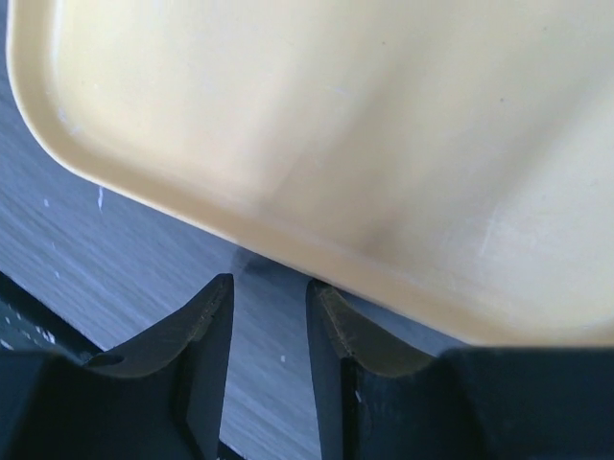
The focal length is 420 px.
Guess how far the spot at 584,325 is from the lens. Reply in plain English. The camera is 13.5 cm from the spot at 584,325.
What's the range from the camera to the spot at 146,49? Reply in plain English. Maybe 13.0 cm.
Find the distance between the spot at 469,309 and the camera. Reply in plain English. The camera is 14.0 cm from the spot at 469,309.
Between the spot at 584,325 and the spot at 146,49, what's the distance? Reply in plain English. Straight line: 16.4 cm.
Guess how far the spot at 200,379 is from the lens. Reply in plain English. 8.1 cm, roughly.
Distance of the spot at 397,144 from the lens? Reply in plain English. Around 12.6 cm.
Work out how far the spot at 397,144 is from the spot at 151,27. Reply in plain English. Roughly 8.5 cm in a straight line.
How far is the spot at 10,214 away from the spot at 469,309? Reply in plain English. 18.5 cm or so.
